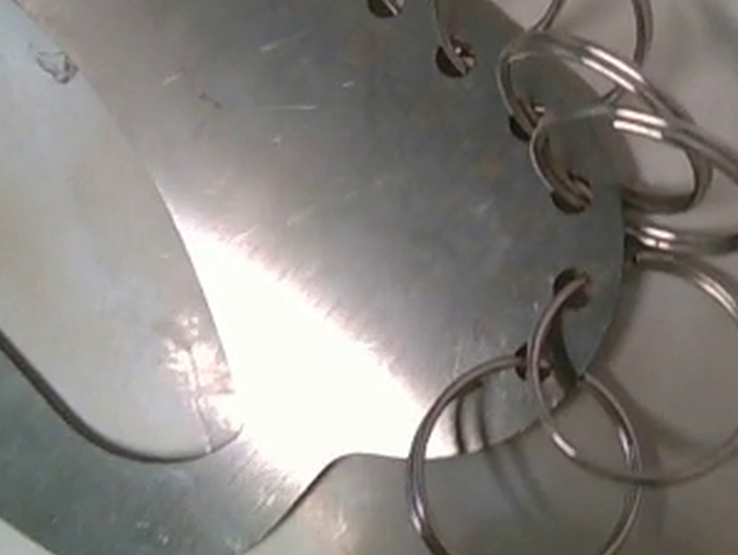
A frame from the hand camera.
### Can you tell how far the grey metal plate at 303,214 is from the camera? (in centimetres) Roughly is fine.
11

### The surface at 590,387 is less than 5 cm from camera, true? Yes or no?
No

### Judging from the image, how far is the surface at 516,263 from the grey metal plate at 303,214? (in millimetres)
25

